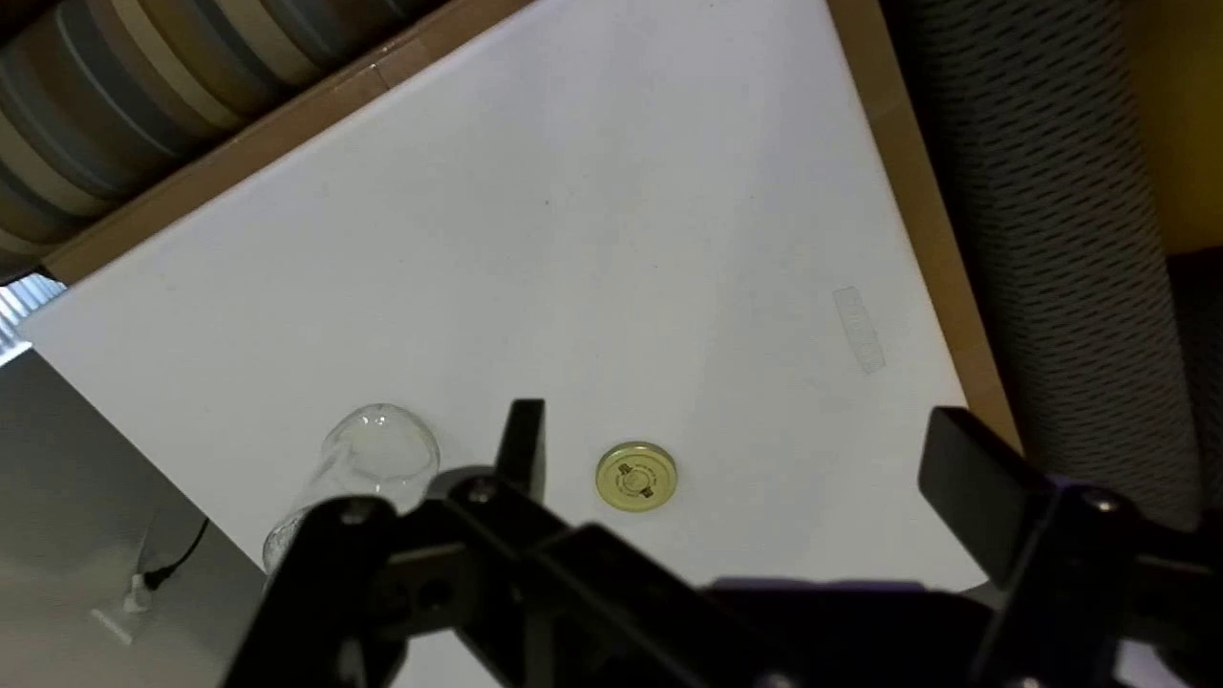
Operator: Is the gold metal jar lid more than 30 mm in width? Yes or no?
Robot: yes
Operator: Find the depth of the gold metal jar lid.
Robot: approximately 583 mm
